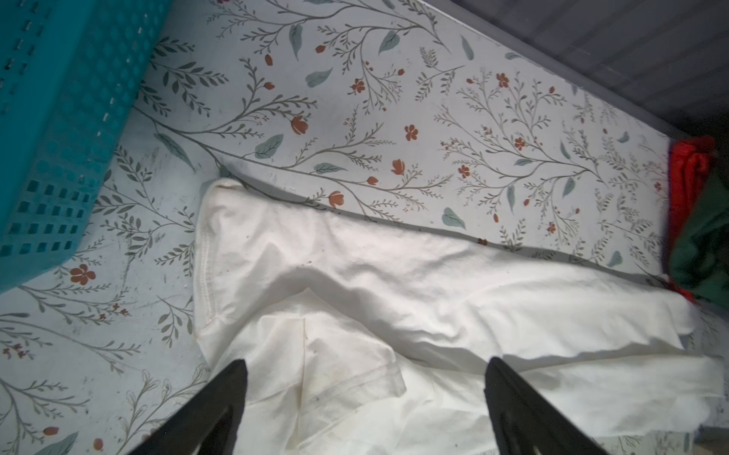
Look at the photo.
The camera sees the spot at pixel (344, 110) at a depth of 0.257 meters.
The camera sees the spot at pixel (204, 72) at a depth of 0.223 meters.
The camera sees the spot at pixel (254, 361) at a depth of 0.207 meters.
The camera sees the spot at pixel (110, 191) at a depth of 0.199 meters.
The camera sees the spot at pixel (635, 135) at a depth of 0.377 meters.
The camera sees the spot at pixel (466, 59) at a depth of 0.302 meters.
